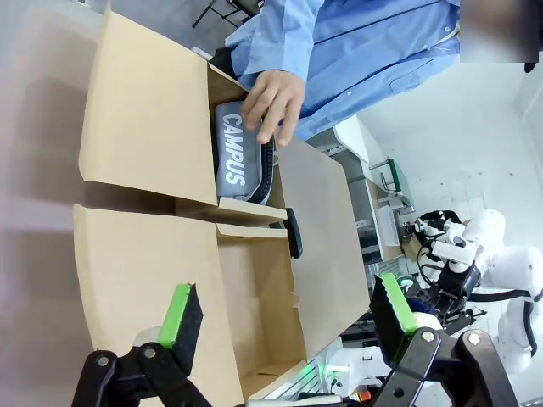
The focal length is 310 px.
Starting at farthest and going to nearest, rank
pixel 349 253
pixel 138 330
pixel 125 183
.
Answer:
pixel 349 253 > pixel 125 183 > pixel 138 330

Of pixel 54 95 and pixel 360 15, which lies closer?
pixel 54 95

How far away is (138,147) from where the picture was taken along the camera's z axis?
0.300m

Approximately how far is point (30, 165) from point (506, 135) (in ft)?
12.421

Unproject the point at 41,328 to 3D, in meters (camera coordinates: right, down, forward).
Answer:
(-0.237, 0.124, 0.236)

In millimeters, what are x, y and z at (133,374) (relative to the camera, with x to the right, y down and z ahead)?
(-46, 56, 86)

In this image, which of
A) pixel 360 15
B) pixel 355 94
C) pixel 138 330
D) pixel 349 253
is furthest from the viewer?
pixel 349 253

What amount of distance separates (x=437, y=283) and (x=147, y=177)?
51.9cm

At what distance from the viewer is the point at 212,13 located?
6.672 ft

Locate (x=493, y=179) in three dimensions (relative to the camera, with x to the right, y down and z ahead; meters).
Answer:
(2.368, -0.306, 2.674)

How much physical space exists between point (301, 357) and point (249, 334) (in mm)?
101

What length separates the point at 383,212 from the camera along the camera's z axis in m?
2.174

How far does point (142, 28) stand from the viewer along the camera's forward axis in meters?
0.328

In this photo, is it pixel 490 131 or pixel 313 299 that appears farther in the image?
pixel 490 131

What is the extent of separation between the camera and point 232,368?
335 millimetres

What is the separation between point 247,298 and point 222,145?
0.894 ft

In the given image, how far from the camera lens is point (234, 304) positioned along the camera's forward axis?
500 millimetres

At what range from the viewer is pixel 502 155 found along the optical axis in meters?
2.638

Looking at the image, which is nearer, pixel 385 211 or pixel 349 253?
pixel 349 253

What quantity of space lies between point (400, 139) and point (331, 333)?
3.046m

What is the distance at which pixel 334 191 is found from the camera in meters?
1.068

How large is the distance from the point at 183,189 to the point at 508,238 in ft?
11.023

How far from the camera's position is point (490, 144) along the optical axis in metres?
2.724
